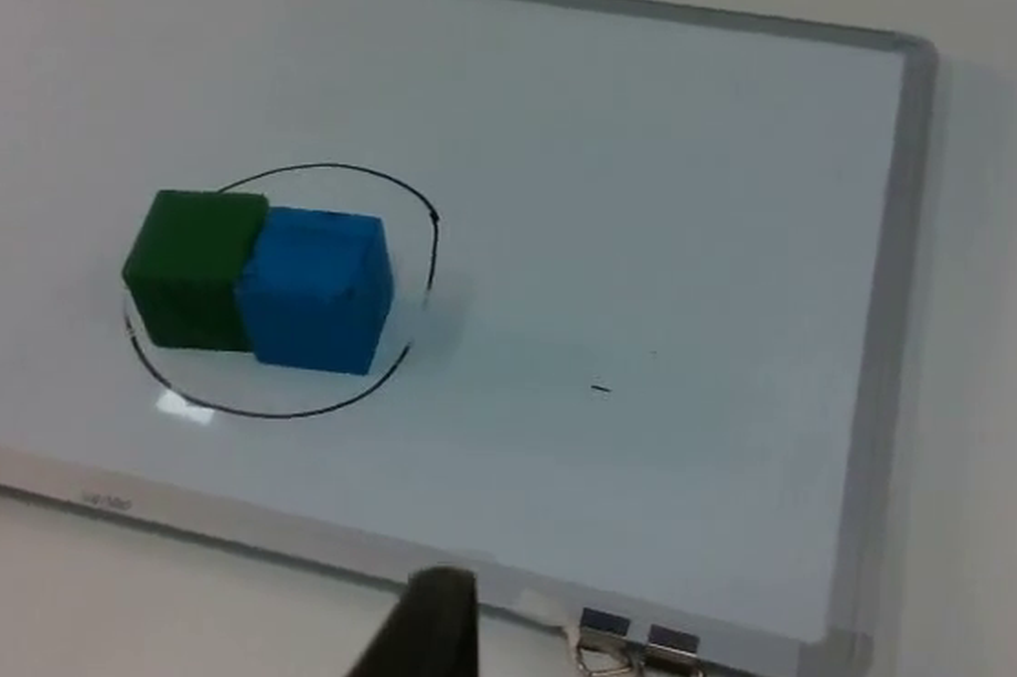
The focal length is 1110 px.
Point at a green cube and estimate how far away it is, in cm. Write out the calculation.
Position in the image: (191, 266)
Opposite edges: (181, 347), (203, 193)
Span in the image = sqrt((203 - 181)^2 + (347 - 193)^2) = 156 px
Physical span ≈ 6.8 cm
Distance = focal length * physical span / span in the image = 1110 * 6.8 / 156 = 48.4 cm
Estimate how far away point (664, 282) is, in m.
0.52
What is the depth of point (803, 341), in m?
0.49
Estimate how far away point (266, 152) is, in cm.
58.3
